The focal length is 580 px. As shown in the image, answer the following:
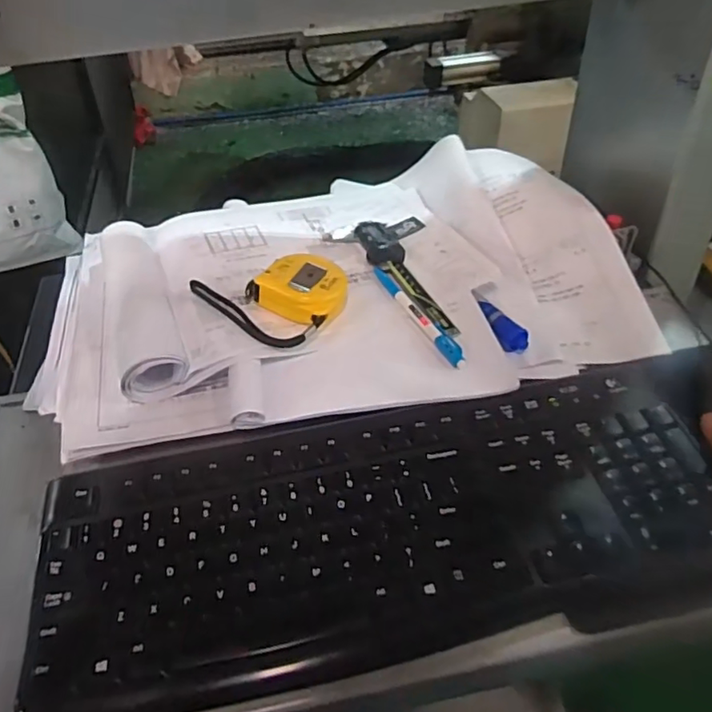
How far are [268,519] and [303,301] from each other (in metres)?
0.174

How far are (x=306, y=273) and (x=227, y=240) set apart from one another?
0.390ft

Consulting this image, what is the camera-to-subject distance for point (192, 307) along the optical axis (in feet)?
1.575

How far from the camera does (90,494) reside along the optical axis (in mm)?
389

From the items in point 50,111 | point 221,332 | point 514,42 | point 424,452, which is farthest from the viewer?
point 514,42

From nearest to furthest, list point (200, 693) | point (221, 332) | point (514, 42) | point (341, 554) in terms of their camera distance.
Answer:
point (200, 693)
point (341, 554)
point (221, 332)
point (514, 42)

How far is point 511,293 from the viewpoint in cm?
54.0

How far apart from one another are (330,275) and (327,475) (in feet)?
0.549

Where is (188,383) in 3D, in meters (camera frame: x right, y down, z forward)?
(-0.131, 0.019, 0.442)

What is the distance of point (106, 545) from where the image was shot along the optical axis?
0.368 metres

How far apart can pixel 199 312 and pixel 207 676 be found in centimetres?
26.0

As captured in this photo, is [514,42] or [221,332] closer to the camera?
[221,332]

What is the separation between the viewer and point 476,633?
352 millimetres

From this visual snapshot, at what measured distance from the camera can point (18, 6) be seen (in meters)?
0.400

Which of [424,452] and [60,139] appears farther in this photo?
[60,139]

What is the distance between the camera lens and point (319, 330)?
0.469 m

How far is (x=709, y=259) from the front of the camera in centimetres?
132.9

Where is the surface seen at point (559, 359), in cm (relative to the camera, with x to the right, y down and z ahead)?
(16.1, -0.1, 48.5)

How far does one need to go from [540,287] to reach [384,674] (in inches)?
13.85

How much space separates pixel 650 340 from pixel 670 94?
0.722ft

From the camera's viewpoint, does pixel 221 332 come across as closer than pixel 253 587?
No

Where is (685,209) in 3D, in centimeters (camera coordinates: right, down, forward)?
(29.9, -13.8, 54.9)

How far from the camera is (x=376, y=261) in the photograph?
0.547 metres
